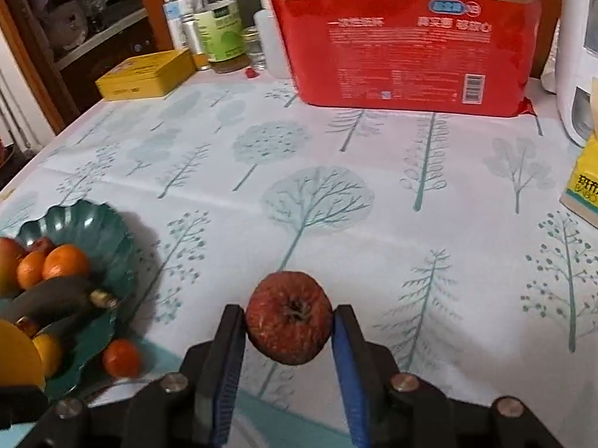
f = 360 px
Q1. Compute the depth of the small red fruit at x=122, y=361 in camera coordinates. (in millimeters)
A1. 215 millimeters

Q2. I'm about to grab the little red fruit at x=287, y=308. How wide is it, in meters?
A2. 0.028 meters

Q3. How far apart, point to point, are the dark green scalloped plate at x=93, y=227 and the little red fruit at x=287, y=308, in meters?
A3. 0.295 meters

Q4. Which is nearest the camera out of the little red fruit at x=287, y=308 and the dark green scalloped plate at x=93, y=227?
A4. the little red fruit

